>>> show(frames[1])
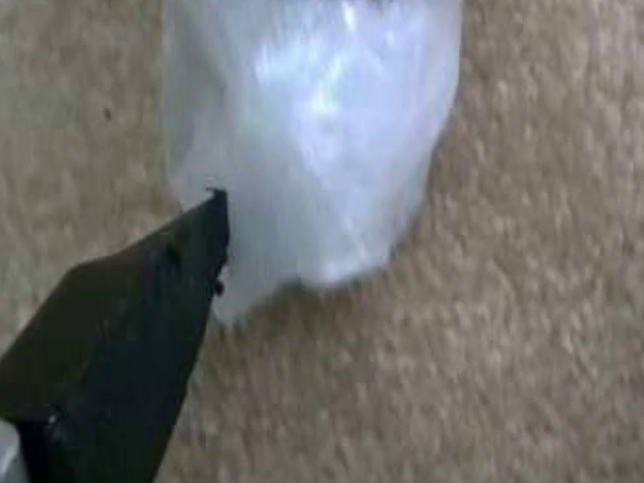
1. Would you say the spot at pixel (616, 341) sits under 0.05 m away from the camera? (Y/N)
N
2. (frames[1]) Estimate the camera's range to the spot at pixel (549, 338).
around 0.127 m
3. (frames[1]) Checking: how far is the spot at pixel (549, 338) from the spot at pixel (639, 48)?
around 0.060 m
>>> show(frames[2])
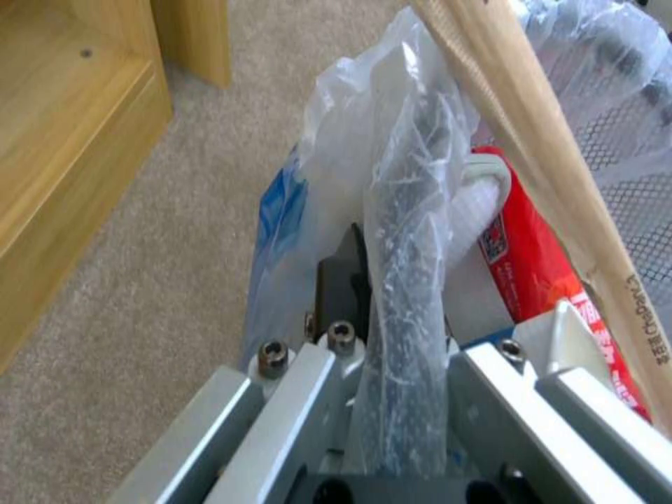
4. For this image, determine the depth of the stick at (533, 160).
around 0.091 m
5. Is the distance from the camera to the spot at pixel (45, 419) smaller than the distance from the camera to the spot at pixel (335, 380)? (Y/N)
N
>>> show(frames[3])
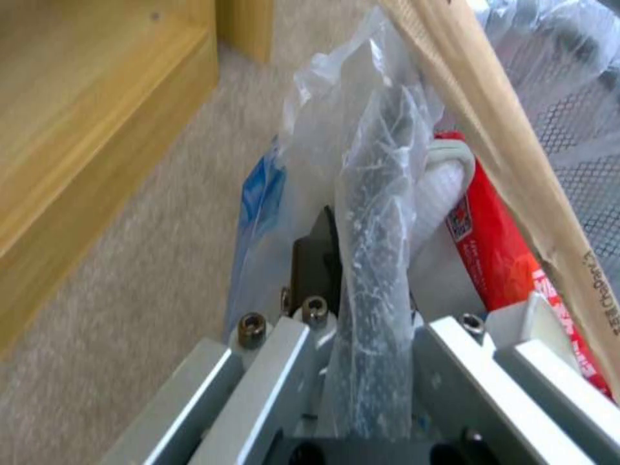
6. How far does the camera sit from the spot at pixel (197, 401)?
around 0.073 m
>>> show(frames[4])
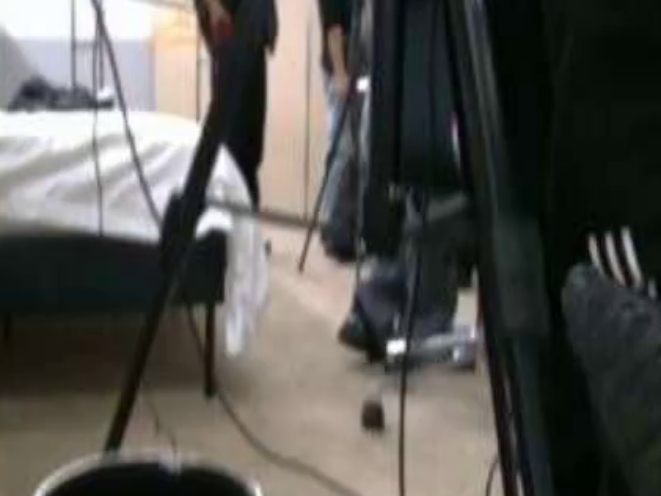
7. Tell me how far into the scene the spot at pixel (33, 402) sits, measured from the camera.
around 1.812 m
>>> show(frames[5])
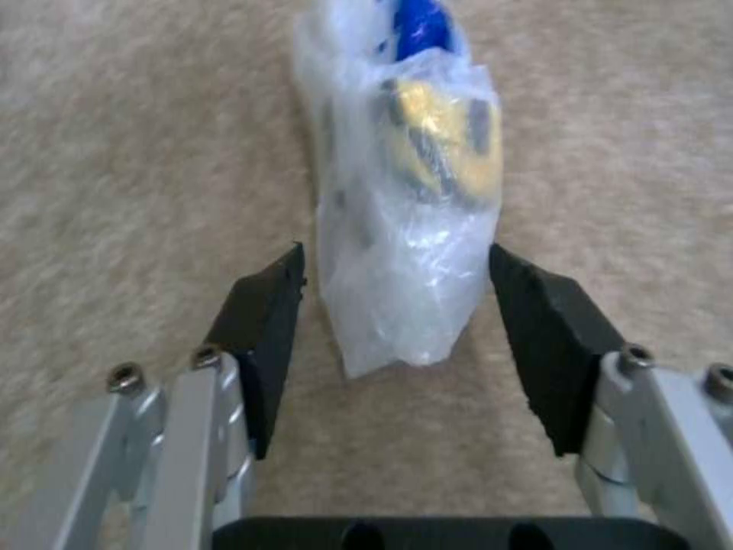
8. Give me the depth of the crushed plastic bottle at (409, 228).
around 0.120 m
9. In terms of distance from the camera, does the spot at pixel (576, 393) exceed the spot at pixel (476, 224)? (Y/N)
N
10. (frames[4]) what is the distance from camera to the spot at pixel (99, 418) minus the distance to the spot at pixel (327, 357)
around -0.614 m
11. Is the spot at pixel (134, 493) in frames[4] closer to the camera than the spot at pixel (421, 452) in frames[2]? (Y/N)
N
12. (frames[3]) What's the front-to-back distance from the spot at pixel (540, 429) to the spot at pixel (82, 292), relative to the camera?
around 0.316 m
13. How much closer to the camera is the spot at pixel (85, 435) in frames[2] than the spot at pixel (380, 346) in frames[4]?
1.969 m
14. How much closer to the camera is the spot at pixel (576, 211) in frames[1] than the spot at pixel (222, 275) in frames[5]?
0.021 m
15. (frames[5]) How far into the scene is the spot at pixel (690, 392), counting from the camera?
around 0.069 m
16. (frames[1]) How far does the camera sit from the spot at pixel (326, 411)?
around 0.133 m
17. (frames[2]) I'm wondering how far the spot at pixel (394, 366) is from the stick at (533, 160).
around 0.055 m
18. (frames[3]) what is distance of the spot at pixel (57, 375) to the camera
around 0.340 m
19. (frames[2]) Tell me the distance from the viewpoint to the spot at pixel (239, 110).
around 0.564 m
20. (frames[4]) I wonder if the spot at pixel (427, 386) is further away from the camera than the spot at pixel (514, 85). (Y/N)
Y
